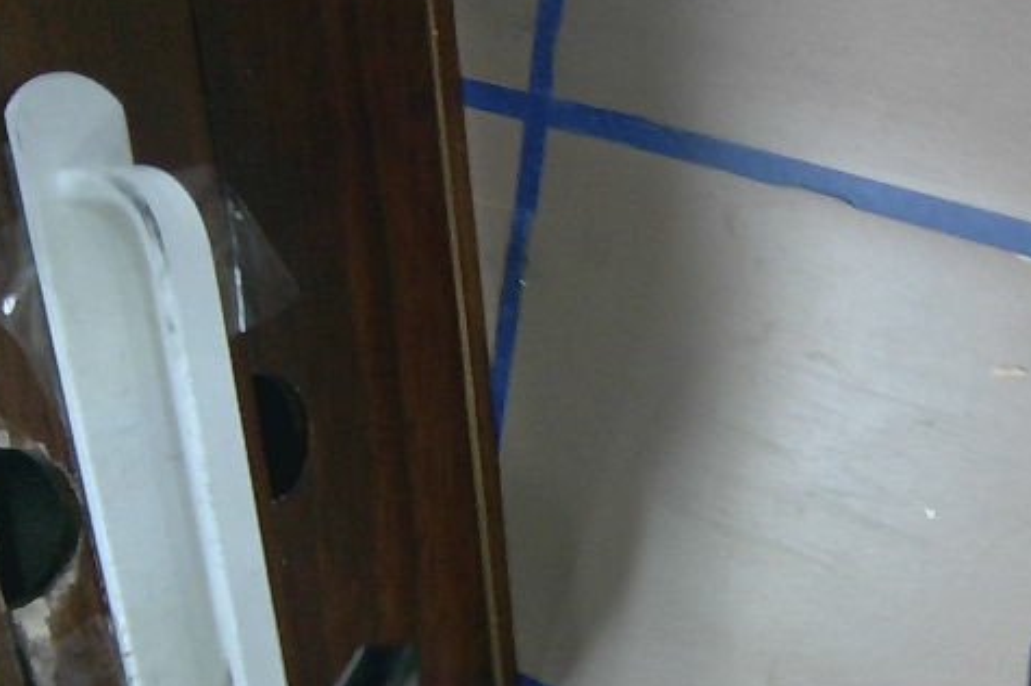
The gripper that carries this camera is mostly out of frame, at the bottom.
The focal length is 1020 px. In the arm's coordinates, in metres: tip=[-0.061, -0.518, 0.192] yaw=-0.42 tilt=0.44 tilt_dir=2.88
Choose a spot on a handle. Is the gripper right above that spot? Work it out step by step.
Handle: pixel (120, 244)
Spot straight below the gripper: (942, 389)
Offset right in the image ≈ -0.165 m
Offset up in the image ≈ 0.056 m
Image right, in the arm's axes = (cos(yaw), sin(yaw)) = (cos(-0.42), sin(-0.42)) = (0.913, -0.408)
Image up, in the arm's axes = (-sin(yaw), cos(yaw)) = (0.408, 0.913)
Move = offset right × image right + offset up × image up = -0.165 × (0.913, -0.408) + 0.056 × (0.408, 0.913) = (-0.128, 0.118) m
New position = tip + move = (-0.061, -0.518) + (-0.128, 0.118) = (-0.189, -0.400) m
Length of the move = √((-0.128)² + 0.118²) = 0.174 m
Lined up (within 0.02 m)? 0.174 ≥ 0.02, so no
